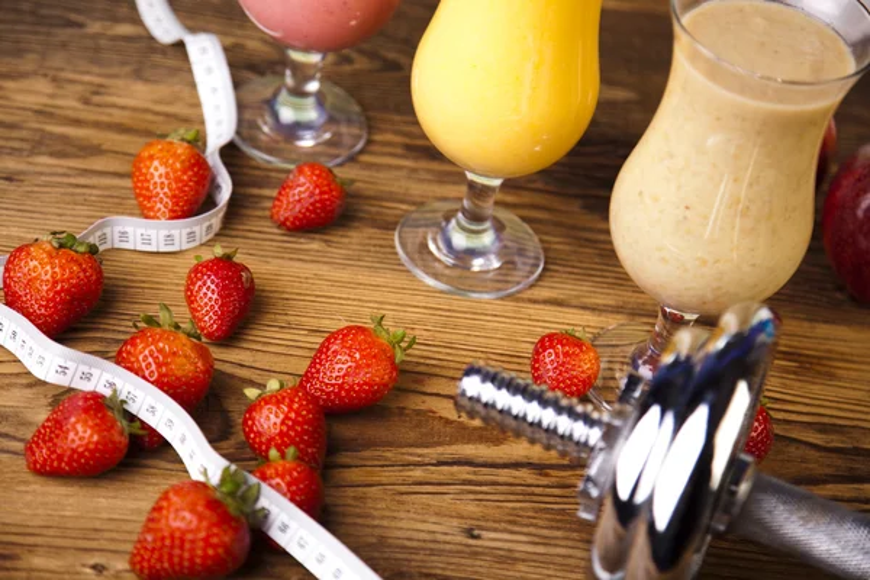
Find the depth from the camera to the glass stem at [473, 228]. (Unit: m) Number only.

0.796

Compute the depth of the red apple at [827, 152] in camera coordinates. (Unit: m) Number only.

0.862

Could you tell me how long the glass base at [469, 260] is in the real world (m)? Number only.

0.066

